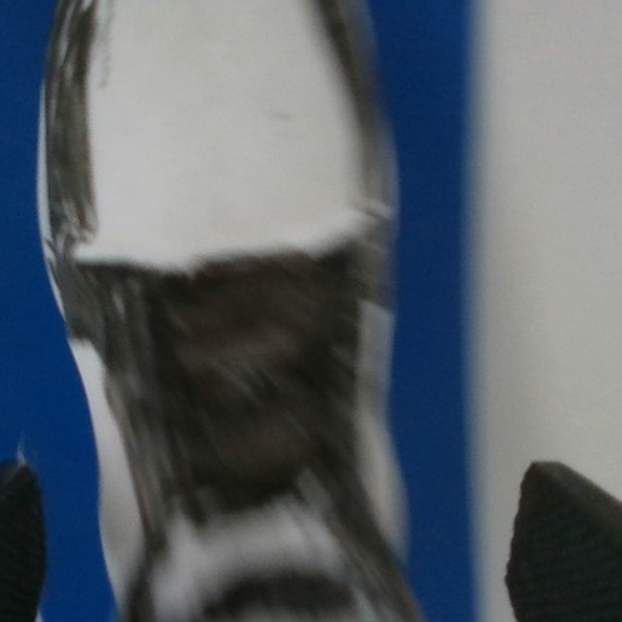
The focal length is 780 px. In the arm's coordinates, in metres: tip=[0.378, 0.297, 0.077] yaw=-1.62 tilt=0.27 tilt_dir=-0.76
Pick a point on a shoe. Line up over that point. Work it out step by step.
Shoe: at (223, 158)
Going straight down, the gripper lands at: (271, 519)
Error right in the picture: about -0.007 m
Error up in the picture: about 0.056 m
Picture right, in the arm's axes = (cos(yaw), sin(yaw)) = (cos(-1.62), sin(-1.62)) = (-0.049, -0.999)
Picture up, in the arm's axes = (-sin(yaw), cos(yaw)) = (0.999, -0.049)
Move = error right * picture right + error up * picture up = -0.007 * (-0.049, -0.999) + 0.056 * (0.999, -0.049) = (0.056, 0.004) m
Target = tip + move = (0.378, 0.297) + (0.056, 0.004) = (0.434, 0.301) m
Distance to move = sqrt(0.056^2 + 0.004^2) = 0.056 m
Lined up already (within 0.02 m)? 0.056 >= 0.02, so no
